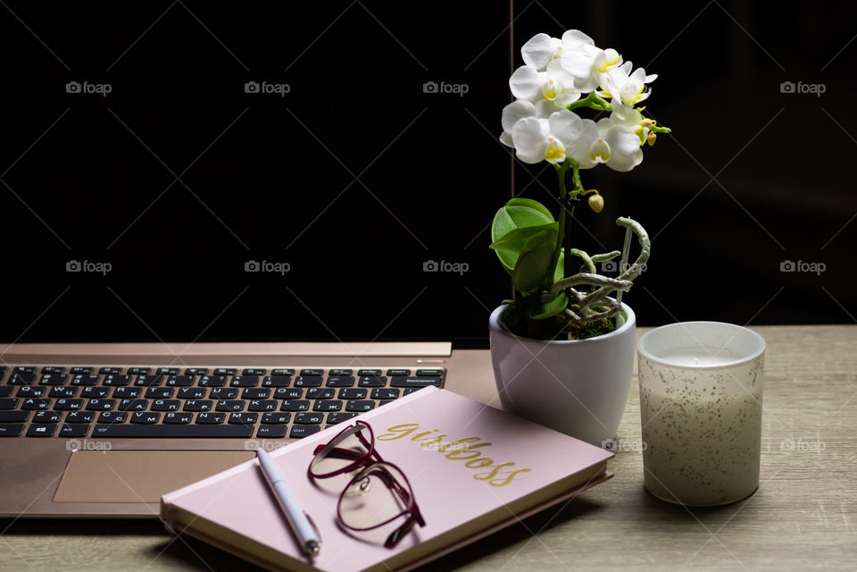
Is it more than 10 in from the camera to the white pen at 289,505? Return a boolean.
true
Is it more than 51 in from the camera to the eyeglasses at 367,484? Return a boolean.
false
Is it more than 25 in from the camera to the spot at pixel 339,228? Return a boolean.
true
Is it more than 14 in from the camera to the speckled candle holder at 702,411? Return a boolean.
true
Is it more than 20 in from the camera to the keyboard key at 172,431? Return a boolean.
true
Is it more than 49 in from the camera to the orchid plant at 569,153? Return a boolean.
false
